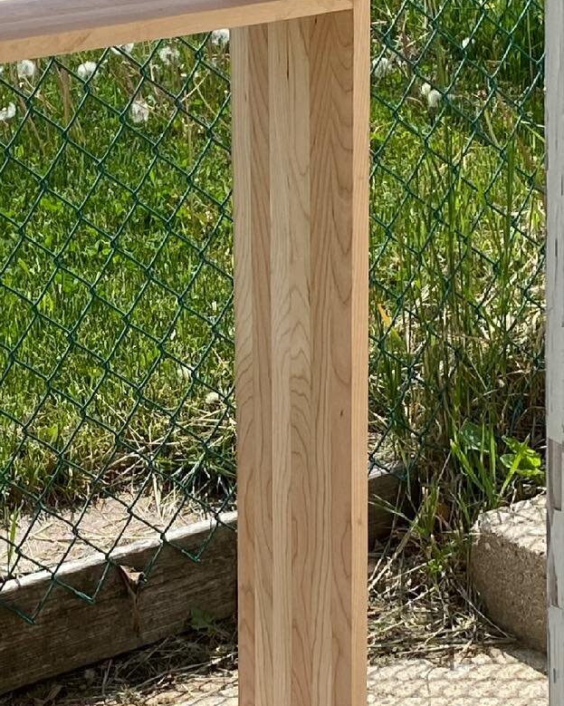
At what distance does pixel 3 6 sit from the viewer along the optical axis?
2.45 metres

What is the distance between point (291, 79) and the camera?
2762mm

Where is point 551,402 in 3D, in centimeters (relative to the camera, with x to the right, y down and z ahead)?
(22, 4, 154)

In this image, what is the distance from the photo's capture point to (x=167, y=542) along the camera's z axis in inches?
132

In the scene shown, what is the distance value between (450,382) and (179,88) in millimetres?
1320

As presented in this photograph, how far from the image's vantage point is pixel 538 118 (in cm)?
462

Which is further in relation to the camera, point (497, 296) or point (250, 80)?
point (497, 296)

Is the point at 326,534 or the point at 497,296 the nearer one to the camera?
the point at 326,534

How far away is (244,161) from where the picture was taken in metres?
2.88

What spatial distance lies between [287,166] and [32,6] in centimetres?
50

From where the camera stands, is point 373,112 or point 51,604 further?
point 373,112

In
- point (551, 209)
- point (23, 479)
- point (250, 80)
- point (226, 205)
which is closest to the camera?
point (551, 209)

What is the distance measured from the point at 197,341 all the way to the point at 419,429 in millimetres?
560

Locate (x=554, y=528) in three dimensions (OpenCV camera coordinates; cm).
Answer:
(22, 15, 157)

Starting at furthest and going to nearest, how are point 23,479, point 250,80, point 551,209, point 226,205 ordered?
point 226,205
point 23,479
point 250,80
point 551,209

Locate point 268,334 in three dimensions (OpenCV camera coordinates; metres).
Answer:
(-0.02, -0.03, 2.91)

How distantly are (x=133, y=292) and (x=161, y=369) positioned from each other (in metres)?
0.35

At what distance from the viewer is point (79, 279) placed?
13.0 ft

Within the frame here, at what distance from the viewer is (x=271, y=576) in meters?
3.01

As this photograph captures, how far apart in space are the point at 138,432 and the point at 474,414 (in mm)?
656

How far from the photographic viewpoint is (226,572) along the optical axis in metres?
3.43

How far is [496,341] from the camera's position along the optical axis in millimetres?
3700

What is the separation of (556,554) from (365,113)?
1242 millimetres
